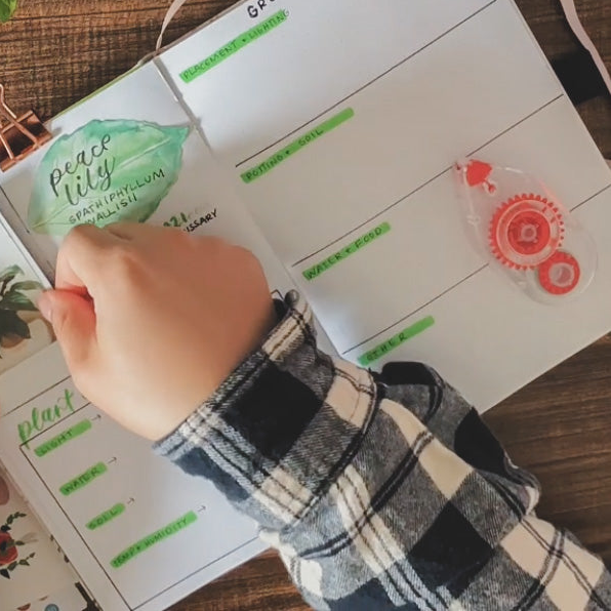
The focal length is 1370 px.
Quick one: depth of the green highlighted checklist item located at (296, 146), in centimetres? About 58.9 centimetres.
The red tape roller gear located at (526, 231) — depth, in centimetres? About 59.9 centimetres.
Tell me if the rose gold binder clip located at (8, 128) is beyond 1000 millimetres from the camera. No.
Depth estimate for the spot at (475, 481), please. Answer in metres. About 0.561 metres.
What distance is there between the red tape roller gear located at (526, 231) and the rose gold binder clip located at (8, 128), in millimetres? About 228 millimetres.
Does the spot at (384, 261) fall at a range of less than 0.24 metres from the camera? No.
